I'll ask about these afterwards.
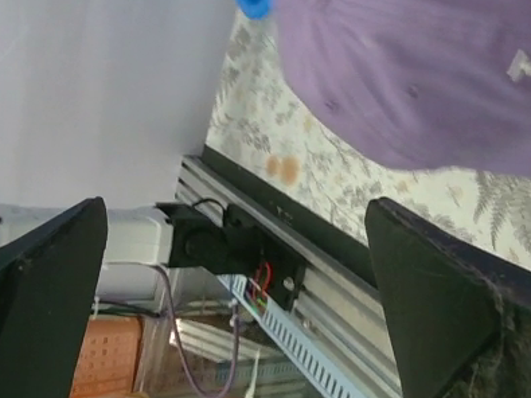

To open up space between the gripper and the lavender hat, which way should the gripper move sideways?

left

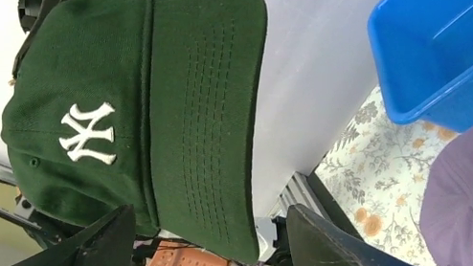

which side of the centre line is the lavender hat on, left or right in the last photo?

right

